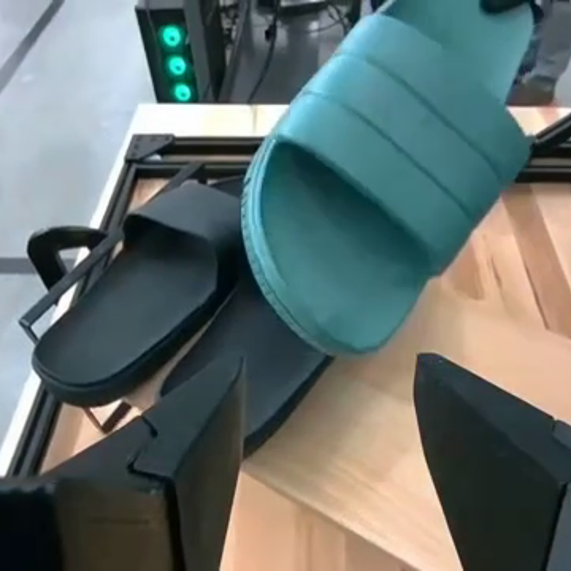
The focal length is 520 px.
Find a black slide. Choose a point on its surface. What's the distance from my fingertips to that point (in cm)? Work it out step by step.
Where the fingertips would meet: at (341, 380), depth ≈ 11.0 cm
Black slide: at (154, 298), depth ≈ 36.5 cm
Ahead = object depth - fingertip depth = 36.5 - 11.0 = 25.5 cm
Right of the fingertips ≈ -10.9 cm
Down from the fingertips ≈ -1.3 cm
Straight-line distance = √(ahead² + right² + down²) = √(25.5² + (-10.9)² + (-1.3)²) = 27.8 cm
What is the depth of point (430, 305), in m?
0.394
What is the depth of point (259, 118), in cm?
80.3
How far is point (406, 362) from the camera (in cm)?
36.5
